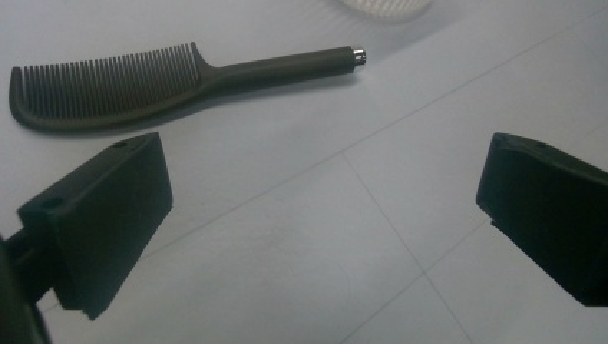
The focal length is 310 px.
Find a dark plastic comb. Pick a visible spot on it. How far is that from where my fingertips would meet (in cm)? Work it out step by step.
Where the fingertips would meet: at (317, 158), depth ~ 10.8 cm
Dark plastic comb: at (144, 82), depth ~ 19.3 cm
Forward = object depth - fingertip depth = 19.3 - 10.8 = 8.5 cm
Right of the fingertips ~ -10.4 cm
Down from the fingertips ~ -5.1 cm
Total distance = sqrt(forward**2 + right**2 + down**2) = sqrt(8.5**2 + (-10.4)**2 + (-5.1)**2) = 14.4 cm
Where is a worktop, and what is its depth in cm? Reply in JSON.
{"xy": [301, 237], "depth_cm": 18.4}
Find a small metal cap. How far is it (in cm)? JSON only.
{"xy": [357, 56], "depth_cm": 22.0}
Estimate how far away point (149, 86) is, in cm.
19.2
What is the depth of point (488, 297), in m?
0.196
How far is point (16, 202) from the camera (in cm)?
15.8
